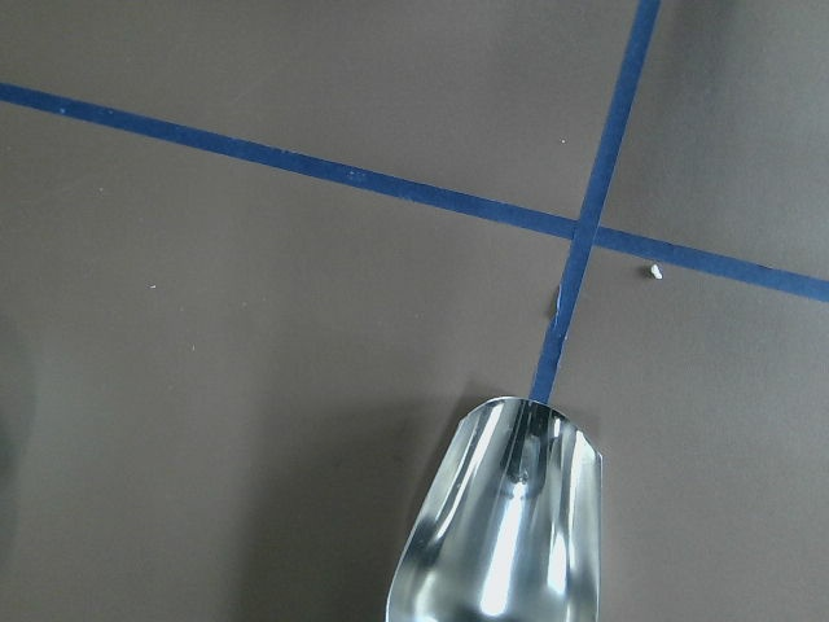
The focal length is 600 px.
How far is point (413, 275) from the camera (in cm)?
31.3
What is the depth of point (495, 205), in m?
0.307
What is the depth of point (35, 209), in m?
0.333
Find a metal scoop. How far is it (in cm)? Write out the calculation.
Pixel: (501, 547)
Opposite edges: (421, 509), (599, 509)
Size in pixels = 599 - 421 = 178 px
Physical size ≈ 8.8 cm
Distance from the camera = focal length · physical size / size in pixels = 600 · 8.8 / 178 = 29.7 cm
